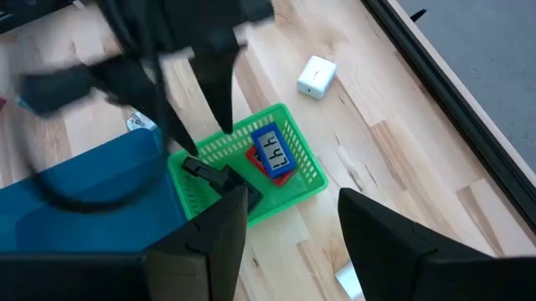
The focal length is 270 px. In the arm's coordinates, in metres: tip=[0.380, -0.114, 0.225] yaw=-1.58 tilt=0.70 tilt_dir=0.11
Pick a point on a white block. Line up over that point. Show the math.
White block: pixel (316, 75)
Where the gripper would land: (296, 230)
Offset right in the picture ≈ 0.032 m
Offset up in the picture ≈ 0.195 m
Picture right, in the arm's axes = (cos(yaw), sin(yaw)) = (cos(-1.58), sin(-1.58)) = (-0.009, -1.000)
Picture up, in the arm's axes = (-sin(yaw), cos(yaw)) = (1.000, -0.009)
Move = offset right × picture right + offset up × picture up = 0.032 × (-0.009, -1.000) + 0.195 × (1.000, -0.009) = (0.195, -0.034) m
New position = tip + move = (0.380, -0.114) + (0.195, -0.034) = (0.575, -0.148) m
Distance to move = √(0.195² + (-0.034)²) = 0.198 m
Lined up already (within 0.02 m)? 0.198 ≥ 0.02, so no
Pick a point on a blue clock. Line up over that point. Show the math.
Blue clock: pixel (278, 161)
Where the gripper would land: (296, 230)
Offset right in the picture ≈ -0.020 m
Offset up in the picture ≈ 0.078 m
Picture right, in the arm's axes = (cos(yaw), sin(yaw)) = (cos(-1.58), sin(-1.58)) = (-0.009, -1.000)
Picture up, in the arm's axes = (-sin(yaw), cos(yaw)) = (1.000, -0.009)
Move = offset right × picture right + offset up × picture up = -0.020 × (-0.009, -1.000) + 0.078 × (1.000, -0.009) = (0.078, 0.019) m
New position = tip + move = (0.380, -0.114) + (0.078, 0.019) = (0.458, -0.095) m
Distance to move = √(0.078² + 0.019²) = 0.080 m
Lined up already (within 0.02 m)? 0.080 ≥ 0.02, so no
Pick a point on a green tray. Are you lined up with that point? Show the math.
Green tray: pixel (224, 147)
Where the gripper would land: (296, 230)
Offset right in the picture ≈ -0.088 m
Offset up in the picture ≈ 0.098 m
Picture right, in the arm's axes = (cos(yaw), sin(yaw)) = (cos(-1.58), sin(-1.58)) = (-0.009, -1.000)
Picture up, in the arm's axes = (-sin(yaw), cos(yaw)) = (1.000, -0.009)
Move = offset right × picture right + offset up × picture up = -0.088 × (-0.009, -1.000) + 0.098 × (1.000, -0.009) = (0.099, 0.087) m
New position = tip + move = (0.380, -0.114) + (0.099, 0.087) = (0.479, -0.027) m
Distance to move = √(0.099² + 0.087²) = 0.132 m
Lined up (within 0.02 m)? 0.132 ≥ 0.02, so no
